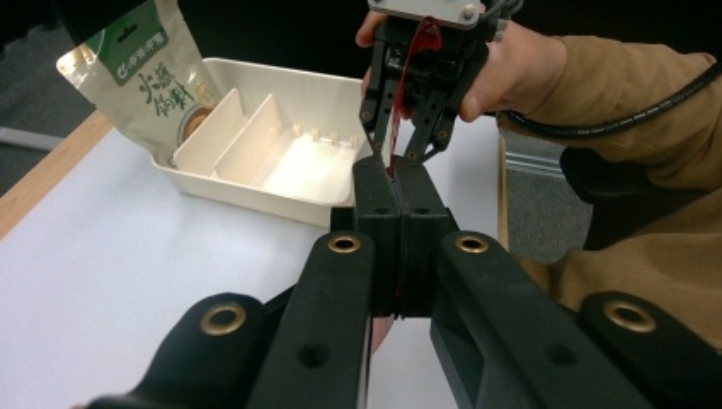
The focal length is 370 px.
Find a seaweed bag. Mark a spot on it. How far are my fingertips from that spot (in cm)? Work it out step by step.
Where the fingertips would meet: pixel (377, 188), depth ≈ 10.8 cm
Seaweed bag: pixel (137, 70), depth ≈ 34.7 cm
Ahead = object depth - fingertip depth = 34.7 - 10.8 = 23.9 cm
Right of the fingertips ≈ -21.6 cm
Down from the fingertips ≈ -12.2 cm
Straight-line distance = √(ahead² + right² + down²) = √(23.9² + (-21.6)² + (-12.2)²) = 34.4 cm
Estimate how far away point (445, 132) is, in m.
0.226
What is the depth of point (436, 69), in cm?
22.4
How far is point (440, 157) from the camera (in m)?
0.449
